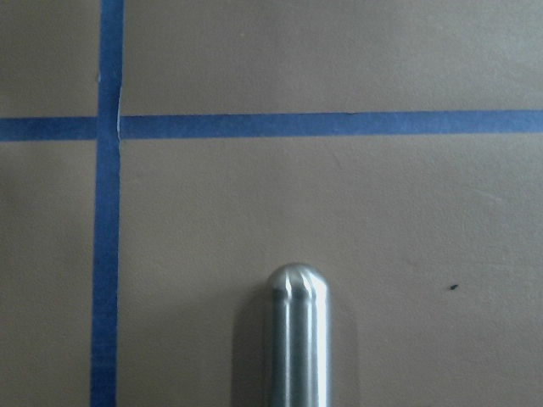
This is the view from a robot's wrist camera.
Prompt: I'd like the distance from the camera to point (312, 348).
Response: About 134 millimetres.

Prompt: distance from camera to point (287, 36)?
Response: About 166 millimetres.

Prompt: Which is nearer to us in this shot, point (297, 313) or point (18, 195)?
Response: Point (297, 313).

Prompt: Point (354, 67): more than 100 millimetres from the lens or not? True or false?
Response: True.

Prompt: From this vantage point, how far off is point (294, 190)?
Response: About 158 millimetres.

Prompt: Estimate the camera's range to point (269, 161).
Response: About 160 millimetres.

